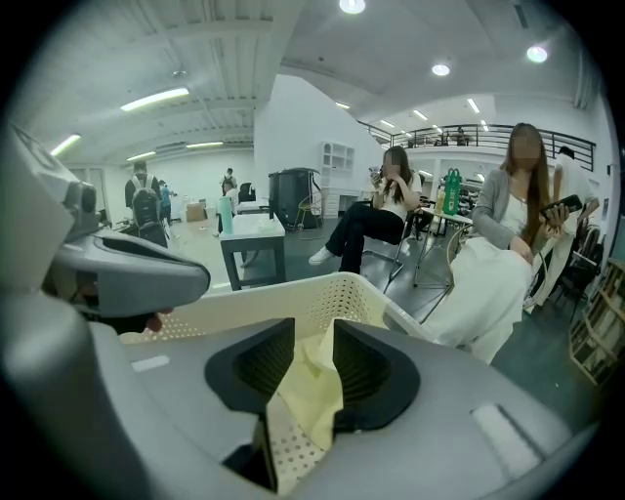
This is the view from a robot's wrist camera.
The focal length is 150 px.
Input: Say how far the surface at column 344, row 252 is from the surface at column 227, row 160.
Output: Somewhere around 5.34 m.
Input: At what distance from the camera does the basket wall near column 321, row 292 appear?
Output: The depth is 0.24 m.
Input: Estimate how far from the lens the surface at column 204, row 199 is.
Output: It's 4.34 m away.
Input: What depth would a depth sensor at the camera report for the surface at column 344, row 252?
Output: Depth: 1.16 m.
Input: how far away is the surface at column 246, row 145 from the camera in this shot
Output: Depth: 4.15 m.
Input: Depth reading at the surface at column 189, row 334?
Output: Roughly 0.17 m.
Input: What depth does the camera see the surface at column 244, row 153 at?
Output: 4.30 m.
